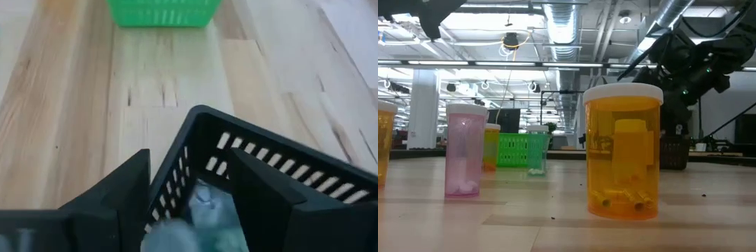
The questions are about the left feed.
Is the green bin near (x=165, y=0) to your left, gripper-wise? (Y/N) Y.
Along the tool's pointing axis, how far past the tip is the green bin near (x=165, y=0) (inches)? 5.1 in.
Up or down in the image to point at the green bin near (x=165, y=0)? Up.
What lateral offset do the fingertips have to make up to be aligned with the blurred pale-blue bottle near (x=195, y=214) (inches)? 0.3 in to the right.
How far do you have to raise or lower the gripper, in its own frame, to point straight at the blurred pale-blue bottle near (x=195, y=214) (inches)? 2.0 in down.
